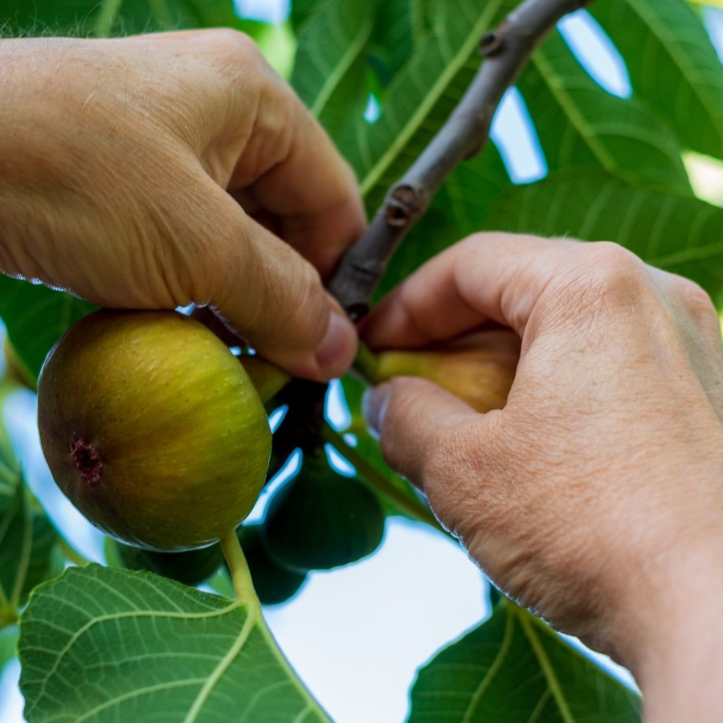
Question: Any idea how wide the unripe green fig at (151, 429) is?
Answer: About 2.1 in.

